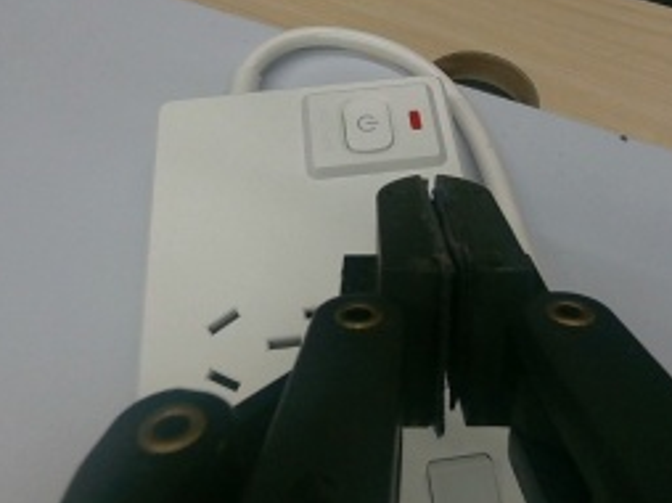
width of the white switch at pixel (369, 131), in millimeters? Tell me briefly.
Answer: Measured across, the white switch at pixel (369, 131) comes to 13 mm.
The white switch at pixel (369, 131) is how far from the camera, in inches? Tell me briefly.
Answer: The white switch at pixel (369, 131) has a depth from the camera of 6.4 in.
